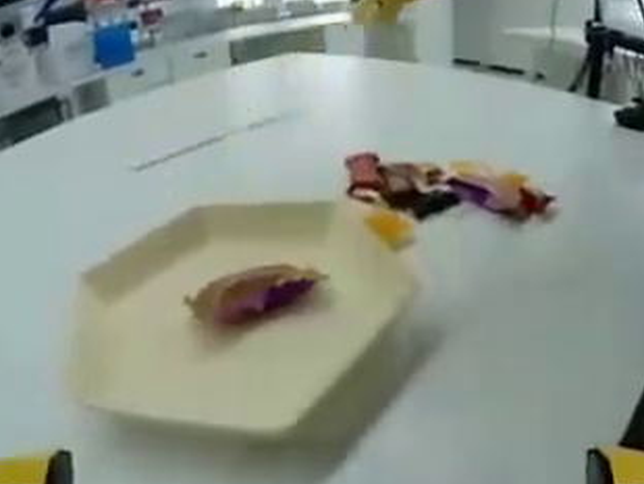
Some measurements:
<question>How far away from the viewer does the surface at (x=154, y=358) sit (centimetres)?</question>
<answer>24.2 cm.</answer>
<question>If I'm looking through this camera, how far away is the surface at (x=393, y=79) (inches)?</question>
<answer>33.5 in.</answer>
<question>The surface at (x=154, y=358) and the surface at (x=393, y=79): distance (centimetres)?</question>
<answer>76.9 cm.</answer>
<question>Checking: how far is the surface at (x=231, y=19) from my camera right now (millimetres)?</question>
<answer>4385 mm.</answer>
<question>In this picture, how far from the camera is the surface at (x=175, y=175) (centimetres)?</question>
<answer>50.8 cm.</answer>
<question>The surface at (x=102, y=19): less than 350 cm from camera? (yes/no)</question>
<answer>No.</answer>
